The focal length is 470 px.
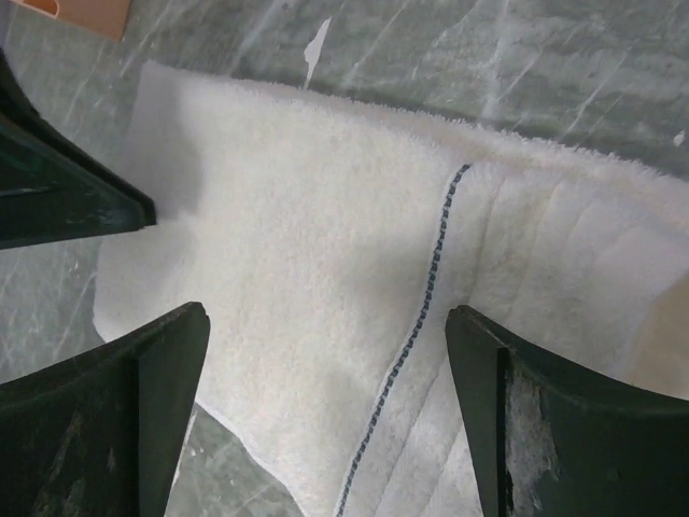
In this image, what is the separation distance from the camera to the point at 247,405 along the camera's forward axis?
20.7 centimetres

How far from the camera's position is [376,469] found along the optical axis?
16.1cm

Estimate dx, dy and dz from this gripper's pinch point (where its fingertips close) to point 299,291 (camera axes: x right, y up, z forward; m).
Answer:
(-0.012, 0.005, 0.040)

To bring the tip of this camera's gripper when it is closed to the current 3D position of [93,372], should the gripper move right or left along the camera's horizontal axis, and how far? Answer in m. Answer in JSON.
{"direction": "left", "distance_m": 0.042}

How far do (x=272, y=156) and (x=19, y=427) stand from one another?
154mm

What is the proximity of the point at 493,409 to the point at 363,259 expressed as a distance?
0.262 ft

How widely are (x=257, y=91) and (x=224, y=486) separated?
201 mm

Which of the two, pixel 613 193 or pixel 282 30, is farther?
pixel 282 30

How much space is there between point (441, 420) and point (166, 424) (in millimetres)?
82

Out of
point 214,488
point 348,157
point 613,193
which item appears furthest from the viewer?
point 214,488

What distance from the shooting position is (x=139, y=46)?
318mm

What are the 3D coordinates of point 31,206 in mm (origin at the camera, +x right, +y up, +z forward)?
(-142, 24, 210)

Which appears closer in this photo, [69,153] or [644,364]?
[644,364]

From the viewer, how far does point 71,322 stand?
1.248ft

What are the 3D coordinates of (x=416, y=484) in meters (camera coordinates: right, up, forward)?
(0.023, -0.074, 0.153)

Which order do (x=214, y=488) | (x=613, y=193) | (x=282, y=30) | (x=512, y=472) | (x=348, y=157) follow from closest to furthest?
(x=512, y=472)
(x=613, y=193)
(x=348, y=157)
(x=282, y=30)
(x=214, y=488)

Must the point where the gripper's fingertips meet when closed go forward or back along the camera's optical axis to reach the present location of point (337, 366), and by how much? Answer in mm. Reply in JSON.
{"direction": "forward", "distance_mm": 25}

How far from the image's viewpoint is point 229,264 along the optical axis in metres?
0.220

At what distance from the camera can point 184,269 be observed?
0.796ft

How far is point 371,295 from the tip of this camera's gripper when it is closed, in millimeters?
23

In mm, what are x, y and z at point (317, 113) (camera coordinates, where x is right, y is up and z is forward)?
(-11, 58, 185)

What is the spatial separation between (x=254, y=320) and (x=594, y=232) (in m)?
0.139

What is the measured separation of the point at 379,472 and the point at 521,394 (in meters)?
0.092

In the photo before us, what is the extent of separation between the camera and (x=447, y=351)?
150mm

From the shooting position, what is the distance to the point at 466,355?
0.400ft

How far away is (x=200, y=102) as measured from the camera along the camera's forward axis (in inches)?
9.54

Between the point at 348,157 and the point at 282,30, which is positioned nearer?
the point at 348,157
